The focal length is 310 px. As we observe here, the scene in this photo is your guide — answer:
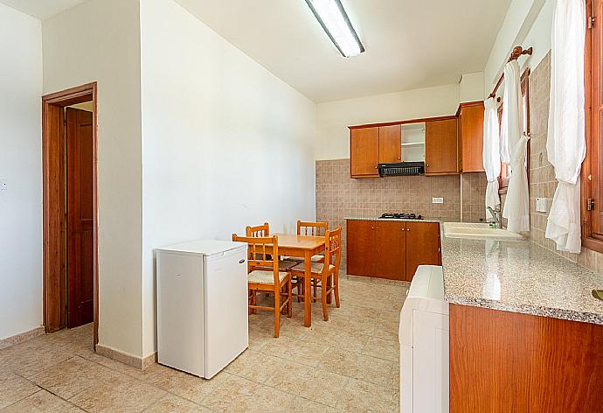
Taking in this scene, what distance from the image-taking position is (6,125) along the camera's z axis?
2.58 m

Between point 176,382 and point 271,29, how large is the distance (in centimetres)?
314

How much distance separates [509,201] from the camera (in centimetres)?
217

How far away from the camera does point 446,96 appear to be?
15.1ft

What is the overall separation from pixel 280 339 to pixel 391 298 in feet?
5.53

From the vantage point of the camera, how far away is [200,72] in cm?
286

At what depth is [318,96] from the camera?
16.8ft

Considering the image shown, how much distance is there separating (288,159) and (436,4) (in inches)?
102

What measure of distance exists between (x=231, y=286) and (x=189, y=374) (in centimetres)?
66

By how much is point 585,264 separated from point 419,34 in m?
2.64

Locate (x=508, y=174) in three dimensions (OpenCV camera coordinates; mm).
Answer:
(2024, -312, 2998)

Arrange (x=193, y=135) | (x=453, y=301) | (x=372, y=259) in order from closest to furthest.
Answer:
(x=453, y=301) → (x=193, y=135) → (x=372, y=259)

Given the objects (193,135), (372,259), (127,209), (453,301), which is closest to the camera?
(453,301)

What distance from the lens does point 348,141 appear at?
5.30m

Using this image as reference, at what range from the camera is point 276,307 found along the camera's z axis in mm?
2768

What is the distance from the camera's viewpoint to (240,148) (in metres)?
3.49

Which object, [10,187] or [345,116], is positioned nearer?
[10,187]

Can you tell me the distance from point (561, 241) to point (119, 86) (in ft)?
9.78

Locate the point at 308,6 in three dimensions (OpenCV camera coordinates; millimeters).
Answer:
(60, -1613, 2473)

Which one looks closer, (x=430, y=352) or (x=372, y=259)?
(x=430, y=352)

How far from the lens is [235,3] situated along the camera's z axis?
258 centimetres

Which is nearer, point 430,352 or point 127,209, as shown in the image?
point 430,352

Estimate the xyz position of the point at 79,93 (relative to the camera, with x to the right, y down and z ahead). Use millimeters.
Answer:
(-1885, -959, 2594)
